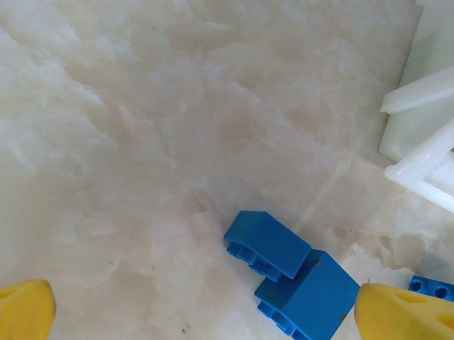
Q: If a tag for the gripper must sit beside it facing away from the blue lego seen at (422,285), should it go on the gripper's right or left side?
A: Left
Q: To shift a digital zoom from framing the blue lego seen at (422,285) to framing the small blue brick seen at (259,240), which horizontal direction must the view pan in the image, left or right?
A: Left
